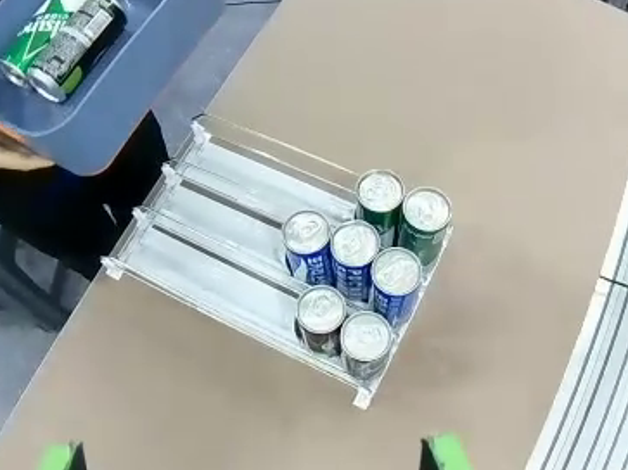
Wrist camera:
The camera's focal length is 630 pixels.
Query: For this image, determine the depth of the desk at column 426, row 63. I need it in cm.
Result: 89.6 cm.
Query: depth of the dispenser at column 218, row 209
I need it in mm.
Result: 816 mm.
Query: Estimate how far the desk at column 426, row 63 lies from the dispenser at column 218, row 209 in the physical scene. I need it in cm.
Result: 37.9 cm.
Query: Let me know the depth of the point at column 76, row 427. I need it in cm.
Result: 71.0 cm.
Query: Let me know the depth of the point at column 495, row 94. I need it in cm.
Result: 87.0 cm.
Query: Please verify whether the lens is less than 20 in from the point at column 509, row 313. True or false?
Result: False.
